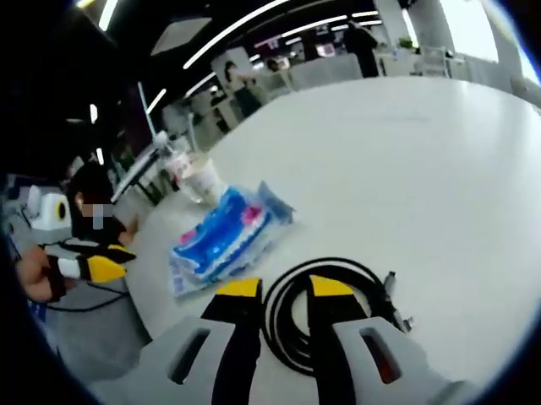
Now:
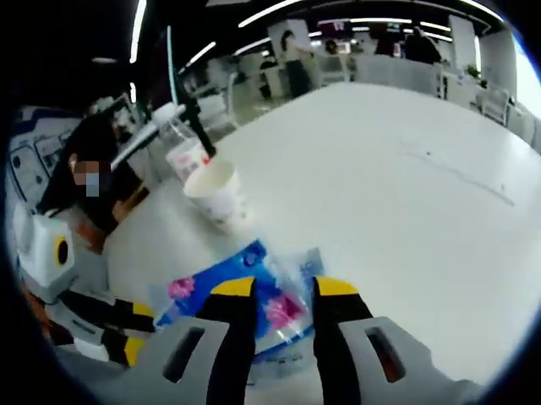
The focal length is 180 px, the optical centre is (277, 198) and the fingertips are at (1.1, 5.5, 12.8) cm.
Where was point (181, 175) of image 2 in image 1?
[177, 173]
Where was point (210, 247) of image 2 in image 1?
[204, 215]
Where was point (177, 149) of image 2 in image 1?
[172, 158]
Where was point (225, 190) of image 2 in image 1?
[206, 167]
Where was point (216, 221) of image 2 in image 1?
[205, 192]
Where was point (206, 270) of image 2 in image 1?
[203, 219]
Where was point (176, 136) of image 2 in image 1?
[170, 151]
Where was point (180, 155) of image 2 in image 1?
[174, 161]
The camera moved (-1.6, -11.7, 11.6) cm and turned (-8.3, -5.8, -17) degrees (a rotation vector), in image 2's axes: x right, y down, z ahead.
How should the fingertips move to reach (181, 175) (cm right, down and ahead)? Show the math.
In image 1: (177, 173)
Lens distortion: too large to triangulate
Depth ~ 21.0 cm
Right of the camera ~ -12.7 cm
Down from the camera ~ -3.0 cm
Offset = (right, down, depth) - fingertips = (-12.7, -3.0, 21.0) - (1.1, 5.5, 12.8) = (-13.8, -8.5, 8.2) cm
If I closed now, would that point be between the fingertips? no
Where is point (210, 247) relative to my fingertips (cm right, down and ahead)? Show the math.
In image 1: (204, 215)
Lens distortion: small
With the camera's turn undone = (204, 215) rotated by (8.3, 5.8, 17) degrees = (226, 170)
Shift in y = 170 - 247 = -77 px
Pixels from centre = 170 - 198 = -28 px
Depth = (focal length * move down - pixels from centre * move ahead) / shift = (180 * (-11.7) - (-28) * 11.6) / (-77) = (-2106 - (-324.8)) / (-77) = -1781.2 / (-77) = 23.1 cm
Right of the camera ~ -9.3 cm
Down from the camera ~ 6.9 cm
Offset = (right, down, depth) - fingertips = (-9.3, 6.9, 23.1) - (1.1, 5.5, 12.8) = (-10.4, 1.4, 10.3) cm
If I closed now, would that point be between the fingertips? no
